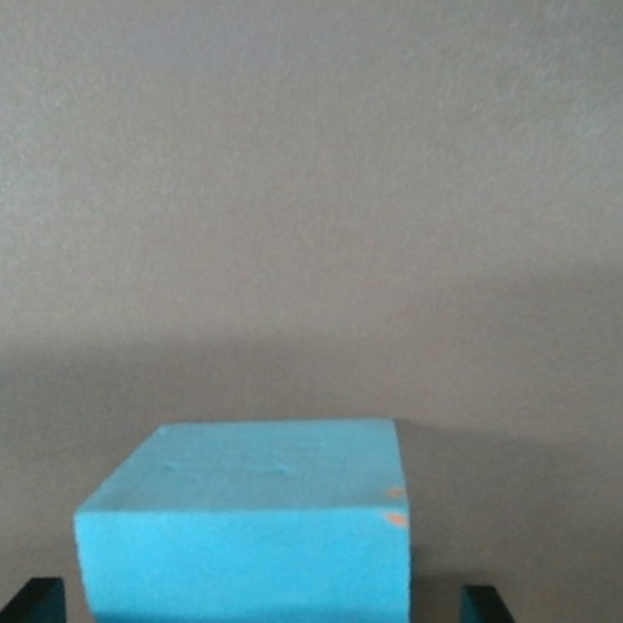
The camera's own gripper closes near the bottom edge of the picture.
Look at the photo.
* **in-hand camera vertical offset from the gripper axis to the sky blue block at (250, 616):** 0.02 m up
